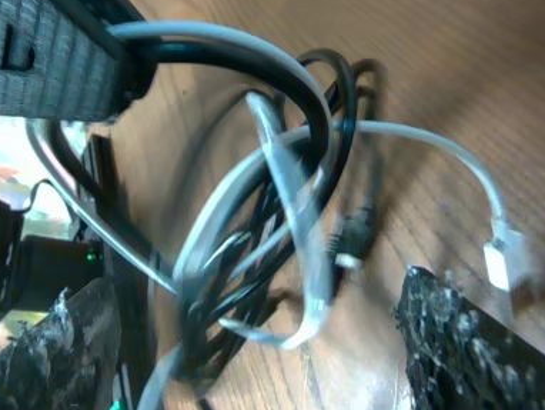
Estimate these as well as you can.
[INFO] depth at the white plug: 6 inches
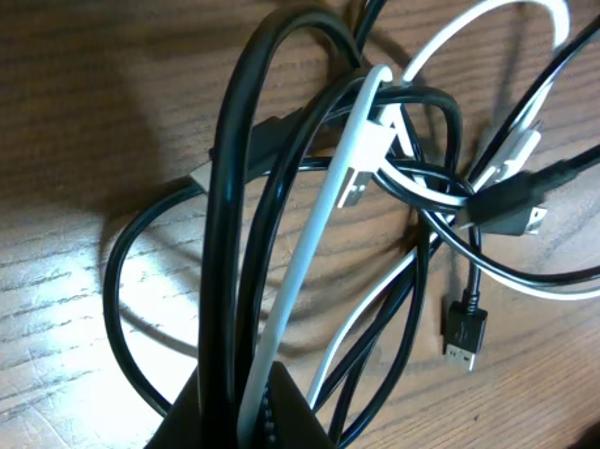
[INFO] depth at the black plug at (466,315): 8 inches
